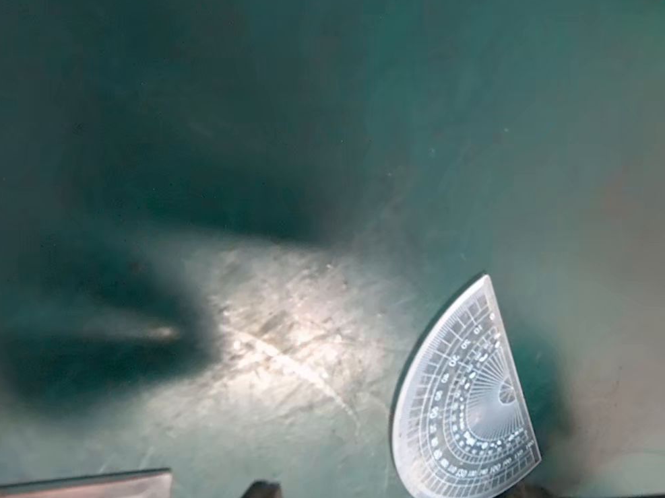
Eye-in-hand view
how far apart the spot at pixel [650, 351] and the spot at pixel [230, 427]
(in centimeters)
18.3 cm
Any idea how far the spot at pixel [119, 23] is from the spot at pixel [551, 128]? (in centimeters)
11.2 cm
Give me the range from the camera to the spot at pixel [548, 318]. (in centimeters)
15.2 cm
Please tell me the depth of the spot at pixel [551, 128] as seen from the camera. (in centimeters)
13.0 cm
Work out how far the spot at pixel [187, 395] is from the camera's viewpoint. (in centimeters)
10.7 cm
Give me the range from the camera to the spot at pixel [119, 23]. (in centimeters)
8.8 cm
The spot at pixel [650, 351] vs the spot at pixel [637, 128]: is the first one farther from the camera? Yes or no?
yes
